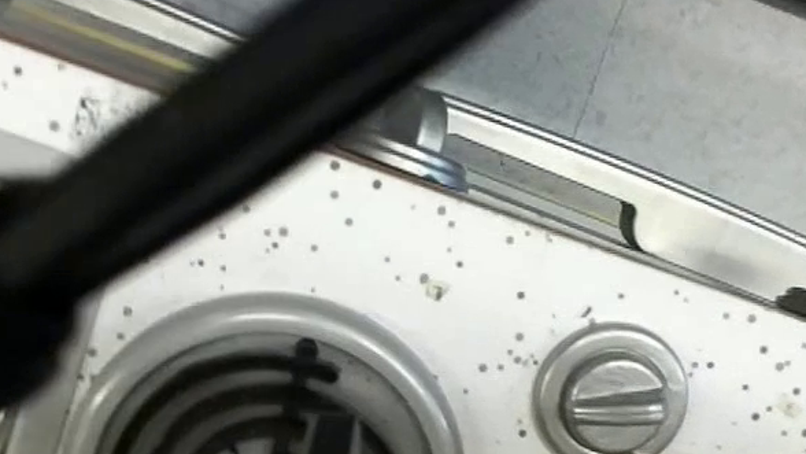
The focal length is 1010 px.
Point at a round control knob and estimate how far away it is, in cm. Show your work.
Position in the image: (610, 384)
Opposite edges: (535, 408), (684, 378)
Apparent size = sqrt((684 - 535)^2 + (408 - 378)^2) = 152 px
Physical size: about 5.4 cm
Depth = focal length * physical size / apparent size = 1010 * 5.4 / 152 = 35.9 cm
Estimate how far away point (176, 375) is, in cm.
32.7
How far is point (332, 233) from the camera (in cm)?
33.8
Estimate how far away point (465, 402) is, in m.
0.35
